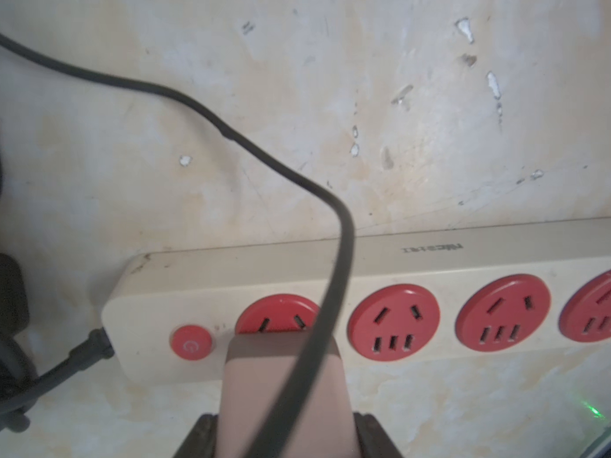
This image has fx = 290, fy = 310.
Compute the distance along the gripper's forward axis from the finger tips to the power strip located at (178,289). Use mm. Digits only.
23
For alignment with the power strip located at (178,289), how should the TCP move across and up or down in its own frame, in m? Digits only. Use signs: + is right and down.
-0.034, -0.032
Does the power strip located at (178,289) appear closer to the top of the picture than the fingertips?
yes
